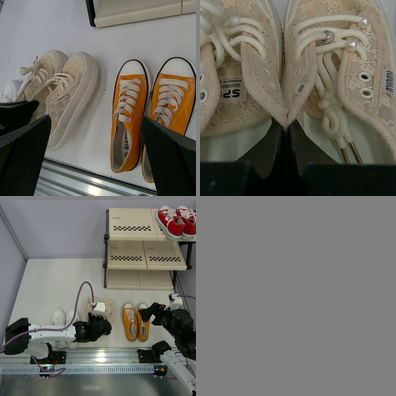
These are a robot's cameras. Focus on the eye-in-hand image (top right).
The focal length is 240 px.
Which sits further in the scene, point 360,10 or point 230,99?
point 360,10

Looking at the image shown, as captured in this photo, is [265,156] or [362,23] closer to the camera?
[265,156]

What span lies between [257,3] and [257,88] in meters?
0.09

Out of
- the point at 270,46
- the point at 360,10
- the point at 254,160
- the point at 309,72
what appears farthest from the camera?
the point at 360,10

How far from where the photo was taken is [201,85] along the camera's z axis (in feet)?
0.49

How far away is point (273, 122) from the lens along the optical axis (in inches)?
5.36

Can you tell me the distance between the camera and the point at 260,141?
0.10 metres

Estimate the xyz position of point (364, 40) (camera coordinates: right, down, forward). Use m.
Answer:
(0.050, -0.043, 0.179)

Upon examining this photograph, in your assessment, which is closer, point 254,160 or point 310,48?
point 254,160

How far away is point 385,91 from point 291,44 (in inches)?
3.09

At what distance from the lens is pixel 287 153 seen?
91 mm

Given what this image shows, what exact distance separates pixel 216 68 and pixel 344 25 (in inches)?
4.15

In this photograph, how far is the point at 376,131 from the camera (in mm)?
153

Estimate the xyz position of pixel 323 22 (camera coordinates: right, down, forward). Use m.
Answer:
(0.020, -0.060, 0.189)

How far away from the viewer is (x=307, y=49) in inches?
6.80

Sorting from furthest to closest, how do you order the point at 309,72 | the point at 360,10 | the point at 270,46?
the point at 360,10 → the point at 270,46 → the point at 309,72

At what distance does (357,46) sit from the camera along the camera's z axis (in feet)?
0.58

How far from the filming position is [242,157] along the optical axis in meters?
0.09

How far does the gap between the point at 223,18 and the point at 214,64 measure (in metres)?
0.03

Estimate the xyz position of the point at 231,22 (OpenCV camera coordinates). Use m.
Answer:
(-0.048, -0.054, 0.168)

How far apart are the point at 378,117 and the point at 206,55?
0.12 meters

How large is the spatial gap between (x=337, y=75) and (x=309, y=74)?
35 millimetres

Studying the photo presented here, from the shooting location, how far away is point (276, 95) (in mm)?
145
